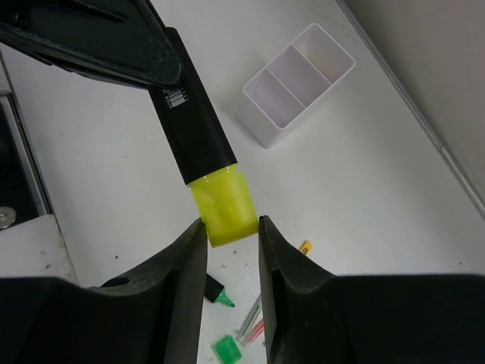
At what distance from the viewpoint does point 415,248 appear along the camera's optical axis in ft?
1.74

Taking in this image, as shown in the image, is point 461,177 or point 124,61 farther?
point 461,177

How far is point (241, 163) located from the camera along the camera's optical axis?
19.81 inches

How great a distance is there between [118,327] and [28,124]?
506 millimetres

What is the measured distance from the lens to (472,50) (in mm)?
548

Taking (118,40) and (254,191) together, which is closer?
(118,40)

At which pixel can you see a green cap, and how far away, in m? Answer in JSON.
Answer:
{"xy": [227, 350], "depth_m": 0.391}

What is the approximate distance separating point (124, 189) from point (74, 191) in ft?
0.23

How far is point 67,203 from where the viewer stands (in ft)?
1.36

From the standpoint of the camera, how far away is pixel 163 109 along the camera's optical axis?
0.14 metres

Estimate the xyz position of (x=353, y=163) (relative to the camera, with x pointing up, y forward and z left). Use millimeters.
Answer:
(39, 560, -205)

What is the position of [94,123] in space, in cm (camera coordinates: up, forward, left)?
(9.4, 46.5, 23.3)

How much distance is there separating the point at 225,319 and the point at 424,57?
25.81 inches

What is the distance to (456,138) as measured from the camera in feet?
2.06

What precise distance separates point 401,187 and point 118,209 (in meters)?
0.50

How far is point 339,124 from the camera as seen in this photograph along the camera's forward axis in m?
0.58

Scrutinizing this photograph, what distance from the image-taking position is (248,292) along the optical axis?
0.43m
